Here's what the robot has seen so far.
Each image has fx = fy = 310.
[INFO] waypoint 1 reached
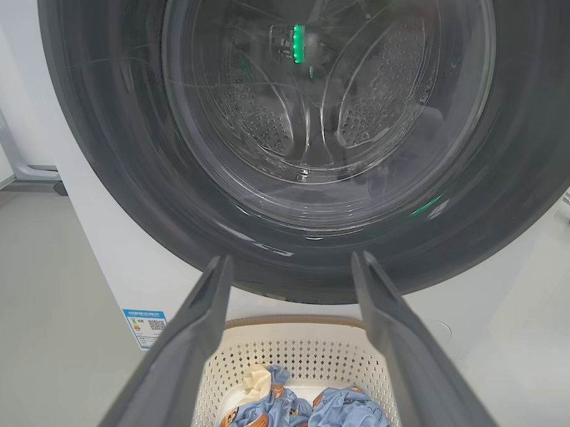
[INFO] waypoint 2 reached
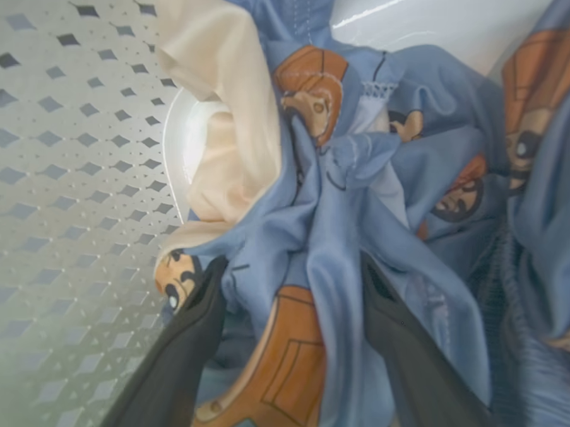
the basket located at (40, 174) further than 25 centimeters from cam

No

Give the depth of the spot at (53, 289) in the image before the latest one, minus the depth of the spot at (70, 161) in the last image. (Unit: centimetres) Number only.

58.4

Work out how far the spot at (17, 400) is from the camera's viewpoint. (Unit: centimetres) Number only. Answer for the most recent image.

10.1

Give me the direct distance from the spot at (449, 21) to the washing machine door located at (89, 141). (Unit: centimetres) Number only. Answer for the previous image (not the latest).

35.6

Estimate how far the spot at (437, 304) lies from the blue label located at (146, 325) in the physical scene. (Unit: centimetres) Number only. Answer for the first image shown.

46.7

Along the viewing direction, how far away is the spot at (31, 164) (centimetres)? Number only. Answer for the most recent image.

11.8

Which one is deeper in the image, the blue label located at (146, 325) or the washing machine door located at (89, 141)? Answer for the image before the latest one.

blue label

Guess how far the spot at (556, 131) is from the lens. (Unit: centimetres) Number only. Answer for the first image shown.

27.7

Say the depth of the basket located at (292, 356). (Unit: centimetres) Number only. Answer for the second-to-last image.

50.5

